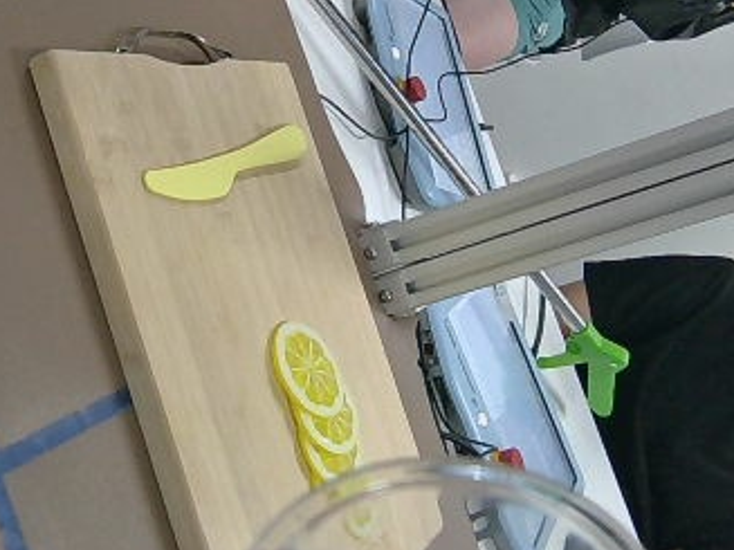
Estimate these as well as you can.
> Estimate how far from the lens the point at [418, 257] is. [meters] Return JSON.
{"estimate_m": 0.729}
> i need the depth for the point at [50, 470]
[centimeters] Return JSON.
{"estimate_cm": 44.7}
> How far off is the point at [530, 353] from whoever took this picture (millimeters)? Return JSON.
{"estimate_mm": 1220}
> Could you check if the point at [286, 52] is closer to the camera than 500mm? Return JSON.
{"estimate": false}
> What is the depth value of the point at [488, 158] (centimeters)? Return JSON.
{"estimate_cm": 134.9}
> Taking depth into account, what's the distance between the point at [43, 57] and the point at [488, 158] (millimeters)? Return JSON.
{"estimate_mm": 912}
